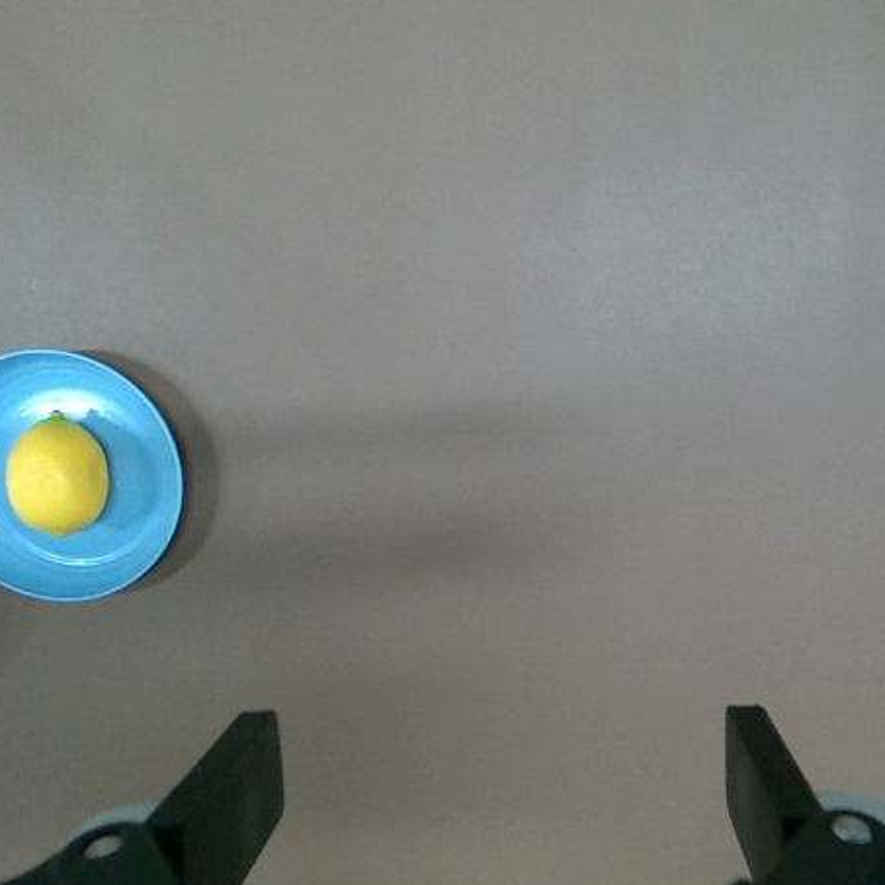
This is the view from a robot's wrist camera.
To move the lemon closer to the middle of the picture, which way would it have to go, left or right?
Right.
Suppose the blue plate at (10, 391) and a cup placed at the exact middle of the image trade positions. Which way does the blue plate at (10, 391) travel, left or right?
Right.
